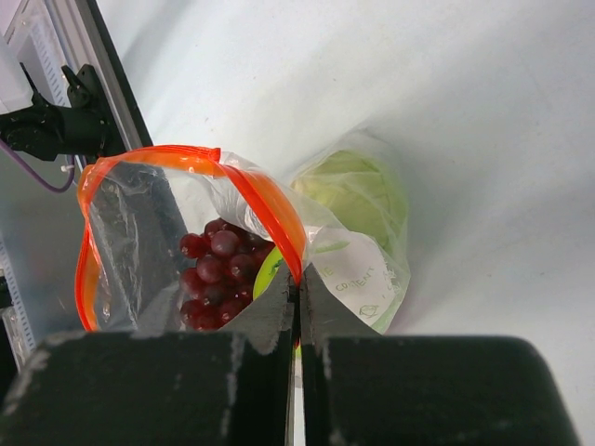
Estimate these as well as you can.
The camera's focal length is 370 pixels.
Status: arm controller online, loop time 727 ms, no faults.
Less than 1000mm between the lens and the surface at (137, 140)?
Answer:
Yes.
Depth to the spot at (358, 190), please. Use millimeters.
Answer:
274mm.
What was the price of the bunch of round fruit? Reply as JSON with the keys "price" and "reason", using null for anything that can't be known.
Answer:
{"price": null, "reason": "The photo doesn't show what the fruit cost."}
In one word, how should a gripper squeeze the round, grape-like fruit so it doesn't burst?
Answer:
Gently
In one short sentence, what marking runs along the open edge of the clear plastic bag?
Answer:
A bright orange band runs along its edge.
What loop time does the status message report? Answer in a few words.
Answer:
727 ms
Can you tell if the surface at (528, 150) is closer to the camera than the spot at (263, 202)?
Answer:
No.
